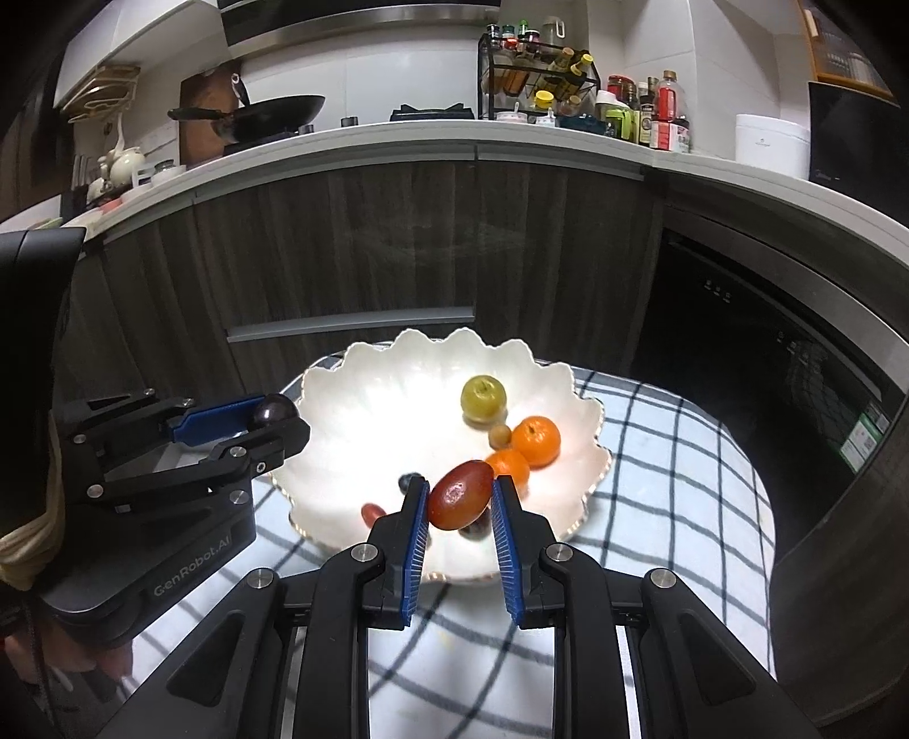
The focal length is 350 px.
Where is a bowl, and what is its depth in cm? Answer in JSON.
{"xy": [383, 416], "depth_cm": 36.7}
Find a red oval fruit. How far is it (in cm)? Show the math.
Position in the image: (462, 493)
Edges: (433, 524), (491, 466)
Span in pixels = √((491 - 433)² + (524 - 466)²) = 82 px
Real span ≈ 2.9 cm
Distance = focal length × real span / span in pixels = 350 × 2.9 / 82 = 12.4 cm
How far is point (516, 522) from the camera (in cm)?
9.4
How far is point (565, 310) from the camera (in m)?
0.75
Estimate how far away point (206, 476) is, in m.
0.10
